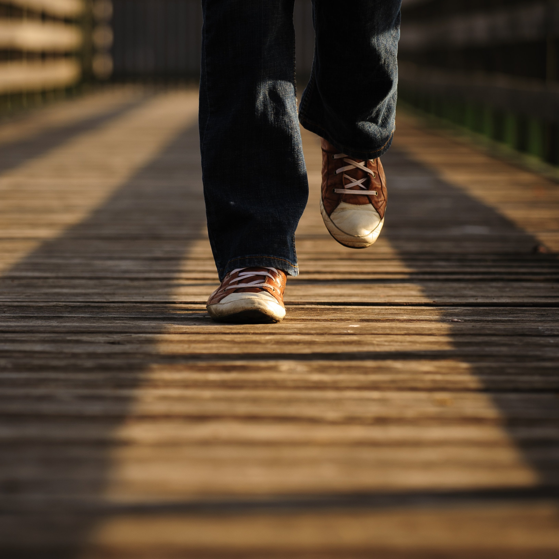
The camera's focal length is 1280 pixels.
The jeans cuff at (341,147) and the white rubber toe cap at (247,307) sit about 35 centimeters from each other.
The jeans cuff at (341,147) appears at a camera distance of 197 centimeters.
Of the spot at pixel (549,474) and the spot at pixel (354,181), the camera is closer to the spot at pixel (549,474).
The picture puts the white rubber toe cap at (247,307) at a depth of 176 centimeters.
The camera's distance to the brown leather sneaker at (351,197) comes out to 196 centimeters.
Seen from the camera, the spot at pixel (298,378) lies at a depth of 155 centimeters.
